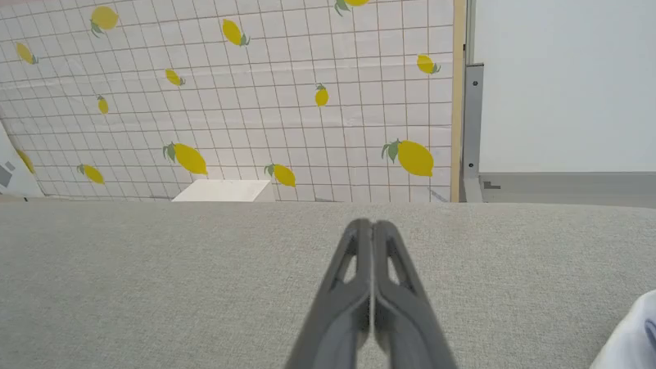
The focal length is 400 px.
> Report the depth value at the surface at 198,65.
96.8 cm
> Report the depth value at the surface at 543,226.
38.6 cm
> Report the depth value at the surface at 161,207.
52.8 cm
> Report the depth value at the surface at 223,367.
27.6 cm
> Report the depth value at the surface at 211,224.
46.3 cm
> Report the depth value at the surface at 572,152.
101.2 cm
